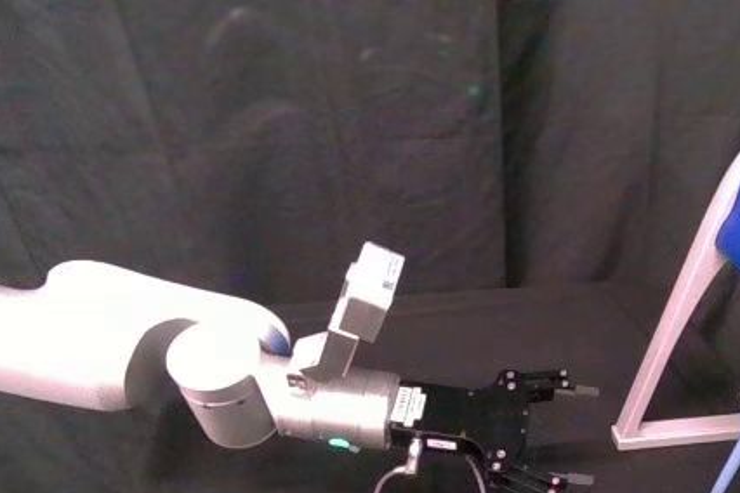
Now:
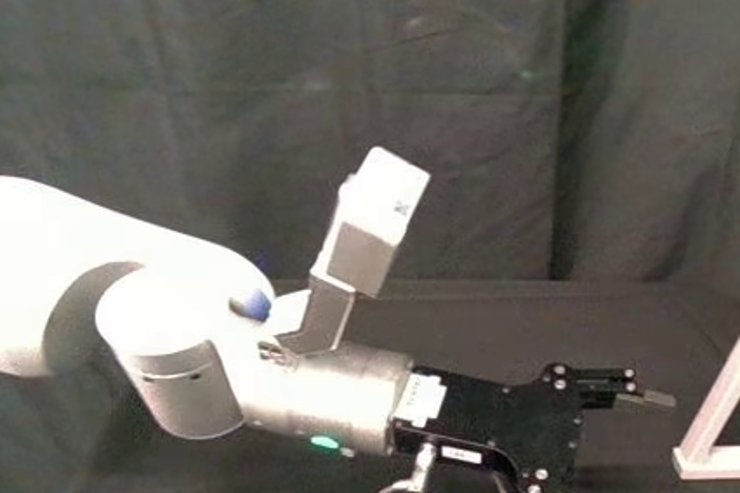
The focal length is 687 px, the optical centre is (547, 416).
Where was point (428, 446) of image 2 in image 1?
[416, 440]
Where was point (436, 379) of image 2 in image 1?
[418, 389]
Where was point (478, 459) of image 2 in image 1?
[454, 446]
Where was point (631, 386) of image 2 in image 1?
[565, 382]
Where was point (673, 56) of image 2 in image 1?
[595, 94]
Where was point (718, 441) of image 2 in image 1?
[645, 418]
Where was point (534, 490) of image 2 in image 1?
[496, 466]
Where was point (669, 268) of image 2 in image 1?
[609, 269]
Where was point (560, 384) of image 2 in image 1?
[511, 386]
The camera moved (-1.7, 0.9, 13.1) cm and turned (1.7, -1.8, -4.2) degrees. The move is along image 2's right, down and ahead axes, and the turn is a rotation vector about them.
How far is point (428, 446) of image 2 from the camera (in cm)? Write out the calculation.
Match in image 1: (416, 440)
Lens distortion: small
Without the rotation = (416, 440) rotated by (-1.7, 1.8, 4.2) degrees = (436, 451)
Disparity in x = 436 - 428 = 8 px, too small to triangulate
Estimated depth ~ 35.8 cm
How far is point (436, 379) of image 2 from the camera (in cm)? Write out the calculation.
Match in image 1: (418, 389)
Lens distortion: small
Without the rotation = (418, 389) rotated by (-1.7, 1.8, 4.2) degrees = (442, 401)
Disparity in y = 401 - 379 = 22 px
Pixels from centre = 401 - 416 = -15 px
Depth = (focal length * move down - pixels from centre * move ahead) / disparity = (687 * 0.9 - (-15) * 13.1) / 22 = (618.3 - (-196.5)) / 22 = 814.8 / 22 = 37.0 cm
